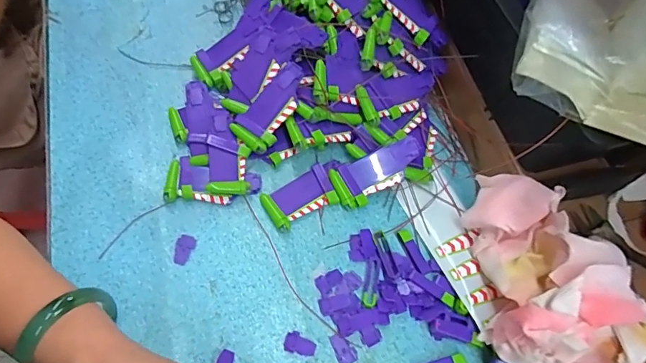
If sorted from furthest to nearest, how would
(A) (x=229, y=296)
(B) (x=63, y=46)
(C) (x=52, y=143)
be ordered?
(B) (x=63, y=46), (C) (x=52, y=143), (A) (x=229, y=296)

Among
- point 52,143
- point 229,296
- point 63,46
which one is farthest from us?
point 63,46

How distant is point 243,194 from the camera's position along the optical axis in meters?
0.412

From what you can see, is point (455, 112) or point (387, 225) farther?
point (455, 112)

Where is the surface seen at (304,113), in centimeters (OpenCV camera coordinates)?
(-2.0, -6.7, 42.1)

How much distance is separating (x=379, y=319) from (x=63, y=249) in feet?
0.949

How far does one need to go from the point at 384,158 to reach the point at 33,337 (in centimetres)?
32.0

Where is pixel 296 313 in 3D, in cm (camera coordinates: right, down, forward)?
(-2.4, 11.6, 37.5)

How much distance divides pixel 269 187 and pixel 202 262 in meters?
0.098

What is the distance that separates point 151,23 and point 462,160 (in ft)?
1.276

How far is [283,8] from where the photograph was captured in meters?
0.461

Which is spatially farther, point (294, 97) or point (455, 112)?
point (455, 112)

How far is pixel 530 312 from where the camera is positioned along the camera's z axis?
0.305 meters

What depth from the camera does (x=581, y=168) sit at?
0.409 m

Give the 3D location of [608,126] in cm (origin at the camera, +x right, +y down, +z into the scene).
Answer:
(19.3, -3.7, 31.1)

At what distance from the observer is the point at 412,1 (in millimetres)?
475

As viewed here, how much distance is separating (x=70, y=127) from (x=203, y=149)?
14.3cm

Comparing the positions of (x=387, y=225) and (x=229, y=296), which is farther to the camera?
(x=387, y=225)

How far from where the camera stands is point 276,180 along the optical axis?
428 millimetres

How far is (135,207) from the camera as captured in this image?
0.392 meters

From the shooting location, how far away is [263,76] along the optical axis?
430 millimetres

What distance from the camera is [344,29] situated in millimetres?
437

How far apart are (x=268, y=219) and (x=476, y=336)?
0.678 ft
